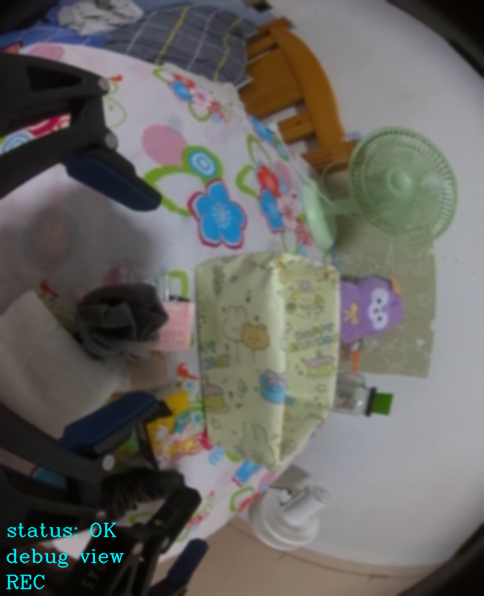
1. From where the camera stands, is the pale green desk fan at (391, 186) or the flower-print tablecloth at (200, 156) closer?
the flower-print tablecloth
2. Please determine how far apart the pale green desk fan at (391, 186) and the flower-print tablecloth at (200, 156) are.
299 mm
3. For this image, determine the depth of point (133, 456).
166 mm
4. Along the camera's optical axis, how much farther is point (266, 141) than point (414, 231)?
59 mm
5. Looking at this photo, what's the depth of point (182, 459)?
206 mm
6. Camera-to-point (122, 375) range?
147 mm
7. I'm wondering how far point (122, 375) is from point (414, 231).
442 mm
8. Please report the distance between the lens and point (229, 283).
180 mm
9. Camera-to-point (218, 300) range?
190 mm
